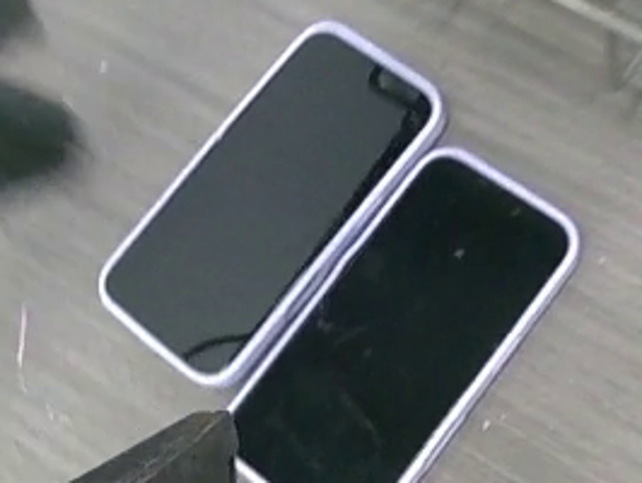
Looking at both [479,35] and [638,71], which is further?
[479,35]

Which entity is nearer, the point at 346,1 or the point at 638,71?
the point at 638,71

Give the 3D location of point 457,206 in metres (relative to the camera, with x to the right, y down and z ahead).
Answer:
(0.054, -0.013, 0.368)

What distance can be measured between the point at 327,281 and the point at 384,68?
0.302 feet

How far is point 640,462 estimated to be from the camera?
0.325 metres

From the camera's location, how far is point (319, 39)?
1.346ft

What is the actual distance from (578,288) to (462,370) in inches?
2.18

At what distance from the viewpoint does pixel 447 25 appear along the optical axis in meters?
0.406

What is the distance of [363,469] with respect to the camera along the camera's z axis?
34.5 cm

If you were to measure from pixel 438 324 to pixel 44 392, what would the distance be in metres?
0.166

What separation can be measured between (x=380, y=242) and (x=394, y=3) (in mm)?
112

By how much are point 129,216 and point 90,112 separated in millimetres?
54

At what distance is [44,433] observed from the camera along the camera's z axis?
40.0 centimetres

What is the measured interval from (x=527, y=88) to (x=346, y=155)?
7.9cm

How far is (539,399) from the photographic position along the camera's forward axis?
0.343 metres

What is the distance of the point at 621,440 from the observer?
329 millimetres

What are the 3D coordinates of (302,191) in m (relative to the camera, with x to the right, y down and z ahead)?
(-0.006, -0.019, 0.389)

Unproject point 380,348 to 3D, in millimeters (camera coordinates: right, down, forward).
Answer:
(23, 41, 358)

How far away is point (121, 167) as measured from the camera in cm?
43.0

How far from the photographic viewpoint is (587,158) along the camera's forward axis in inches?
14.51
